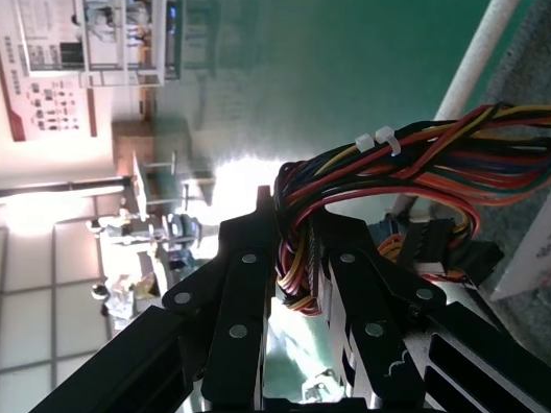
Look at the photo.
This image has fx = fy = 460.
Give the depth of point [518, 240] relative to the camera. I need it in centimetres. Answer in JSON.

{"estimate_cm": 63.5}

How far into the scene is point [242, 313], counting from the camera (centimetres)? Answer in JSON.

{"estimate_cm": 10.3}

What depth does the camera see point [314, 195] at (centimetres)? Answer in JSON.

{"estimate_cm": 15.9}

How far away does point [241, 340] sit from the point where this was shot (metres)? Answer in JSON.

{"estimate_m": 0.095}

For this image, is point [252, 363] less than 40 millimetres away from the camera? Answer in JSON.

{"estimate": false}

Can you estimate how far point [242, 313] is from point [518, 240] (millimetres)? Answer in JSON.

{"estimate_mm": 631}

